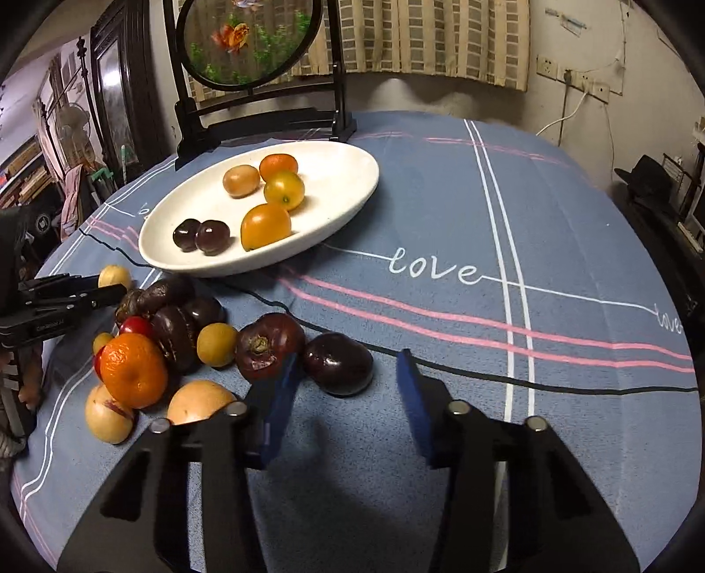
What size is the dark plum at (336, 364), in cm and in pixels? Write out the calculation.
True span ~ 3.7 cm
Opposite edges: (305, 347), (370, 383)
Span in pixels = sqrt((370 - 305)**2 + (383 - 347)**2) = 74 px
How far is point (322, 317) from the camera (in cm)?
16.9
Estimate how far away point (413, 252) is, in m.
0.198
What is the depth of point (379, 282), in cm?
18.3
